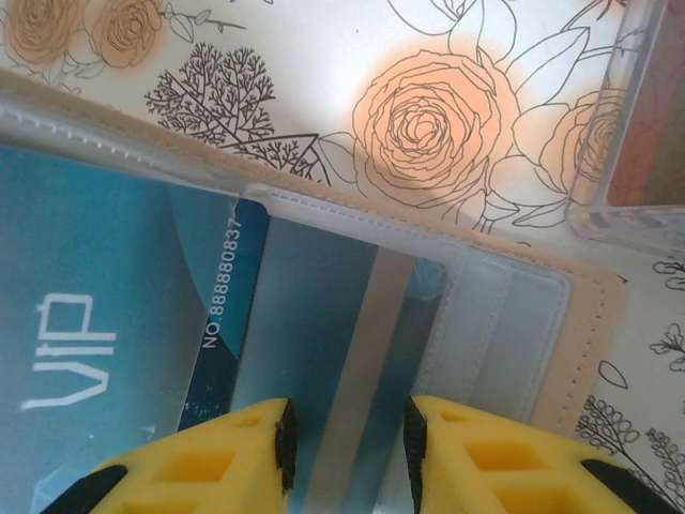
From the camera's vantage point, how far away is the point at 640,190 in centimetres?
8.7

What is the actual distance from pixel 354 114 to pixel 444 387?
0.071 metres

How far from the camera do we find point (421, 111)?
0.103 m

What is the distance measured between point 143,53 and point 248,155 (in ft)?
0.177

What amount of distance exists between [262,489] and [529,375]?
0.060m

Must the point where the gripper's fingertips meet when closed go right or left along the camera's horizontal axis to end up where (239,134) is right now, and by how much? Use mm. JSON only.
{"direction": "left", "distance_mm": 32}

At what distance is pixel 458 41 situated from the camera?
0.101m

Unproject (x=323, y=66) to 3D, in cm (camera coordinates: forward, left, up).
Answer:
(11.2, 0.6, 5.1)

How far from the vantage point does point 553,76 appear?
0.094 meters

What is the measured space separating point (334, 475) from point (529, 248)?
0.230 ft

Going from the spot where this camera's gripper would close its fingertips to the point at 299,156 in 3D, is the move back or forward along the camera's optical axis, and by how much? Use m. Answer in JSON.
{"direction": "forward", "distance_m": 0.021}

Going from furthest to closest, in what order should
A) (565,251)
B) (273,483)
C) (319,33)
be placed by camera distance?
(319,33) → (565,251) → (273,483)

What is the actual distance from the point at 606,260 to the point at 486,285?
26 mm

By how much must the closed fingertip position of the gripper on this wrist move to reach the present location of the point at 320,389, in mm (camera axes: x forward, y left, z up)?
(3, 7, 5)

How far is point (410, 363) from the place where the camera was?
95 millimetres

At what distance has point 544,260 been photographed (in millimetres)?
93

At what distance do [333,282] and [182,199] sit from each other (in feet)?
0.120

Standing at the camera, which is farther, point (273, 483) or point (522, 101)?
point (522, 101)

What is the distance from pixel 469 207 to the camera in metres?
0.099

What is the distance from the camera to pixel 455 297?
93mm

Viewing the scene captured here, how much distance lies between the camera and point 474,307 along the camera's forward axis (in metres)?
0.092

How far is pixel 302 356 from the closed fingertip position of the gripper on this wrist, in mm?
17

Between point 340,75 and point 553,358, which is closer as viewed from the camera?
point 553,358

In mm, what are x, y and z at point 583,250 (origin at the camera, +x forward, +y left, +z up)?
(91, -52, 1)

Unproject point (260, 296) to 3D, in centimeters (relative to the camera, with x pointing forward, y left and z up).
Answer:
(9.4, 1.9, -0.9)

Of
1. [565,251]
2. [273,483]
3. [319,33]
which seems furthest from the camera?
[319,33]

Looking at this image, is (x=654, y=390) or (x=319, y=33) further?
(x=319, y=33)
